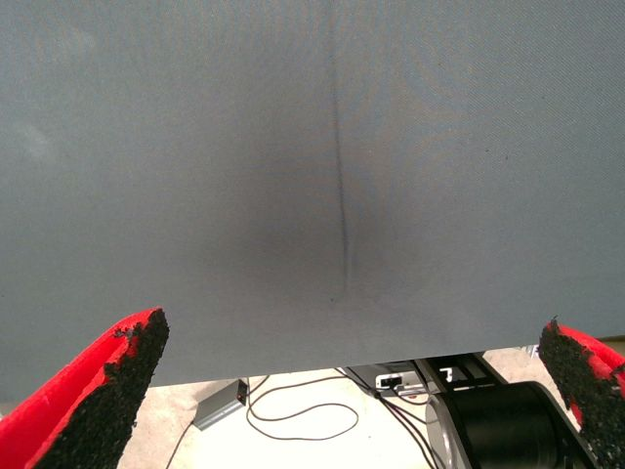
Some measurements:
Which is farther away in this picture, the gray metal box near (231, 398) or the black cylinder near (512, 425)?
the gray metal box
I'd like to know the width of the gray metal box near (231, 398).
0.095 m
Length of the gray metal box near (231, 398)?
0.249 m
